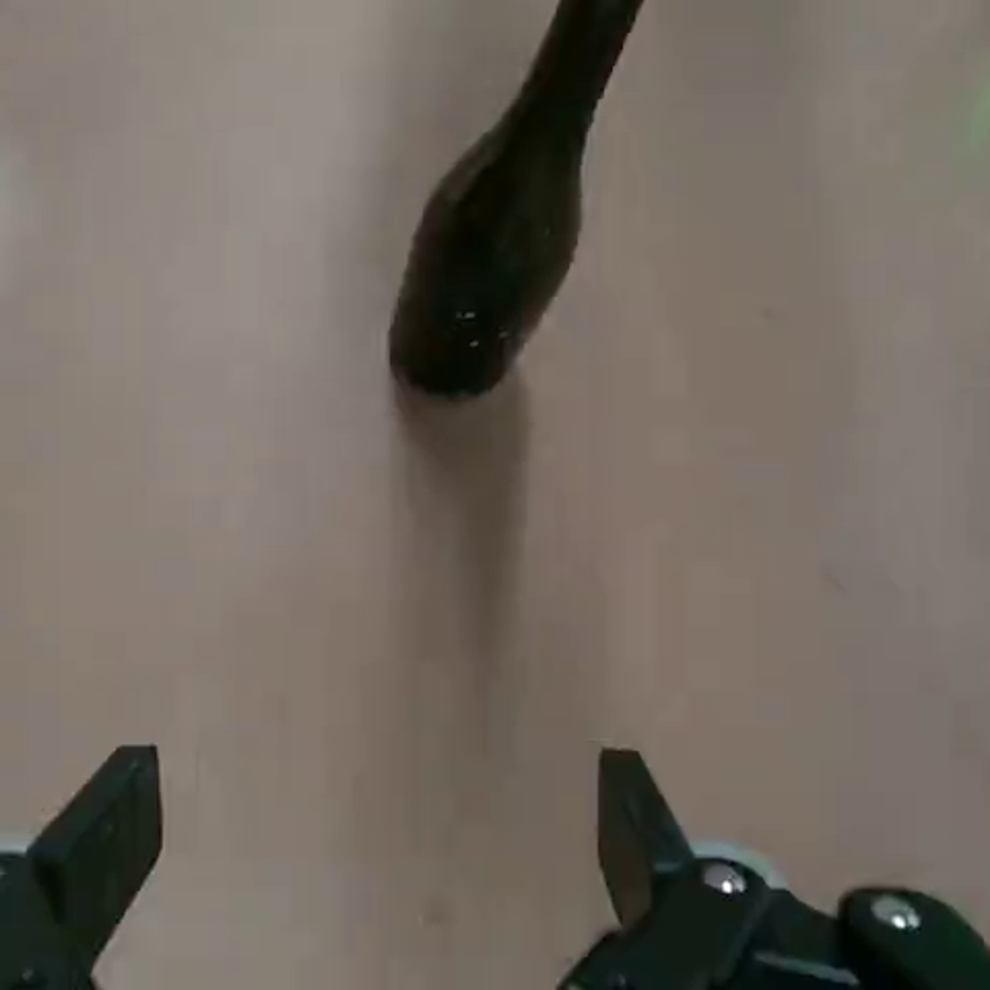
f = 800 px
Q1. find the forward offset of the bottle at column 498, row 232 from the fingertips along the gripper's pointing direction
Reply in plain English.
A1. For the fingertips to be even with the bottle at column 498, row 232, the arm must advance 25.7 centimetres.

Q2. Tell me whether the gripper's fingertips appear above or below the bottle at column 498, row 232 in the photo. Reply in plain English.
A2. The gripper's fingertips appear below the bottle at column 498, row 232 in the photo.

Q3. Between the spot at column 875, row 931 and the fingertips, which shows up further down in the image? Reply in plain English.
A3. The spot at column 875, row 931 is further down in the image.

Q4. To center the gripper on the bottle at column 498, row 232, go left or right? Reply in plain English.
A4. The side of the gripper that the bottle at column 498, row 232 is on is the right.

